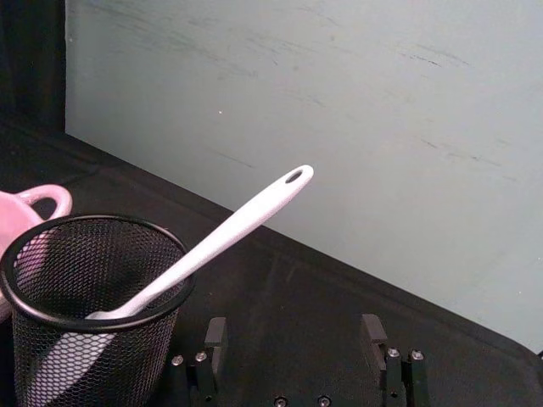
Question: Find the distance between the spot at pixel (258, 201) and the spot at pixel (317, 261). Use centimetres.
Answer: 25.1 centimetres

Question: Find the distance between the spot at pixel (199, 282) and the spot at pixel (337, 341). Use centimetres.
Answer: 14.6 centimetres

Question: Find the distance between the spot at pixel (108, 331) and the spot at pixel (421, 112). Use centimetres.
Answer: 63.4 centimetres

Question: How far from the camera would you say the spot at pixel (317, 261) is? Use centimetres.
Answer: 41.3 centimetres

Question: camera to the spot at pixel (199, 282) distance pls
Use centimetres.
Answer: 33.6 centimetres

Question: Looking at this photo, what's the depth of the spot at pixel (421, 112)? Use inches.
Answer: 24.4 inches

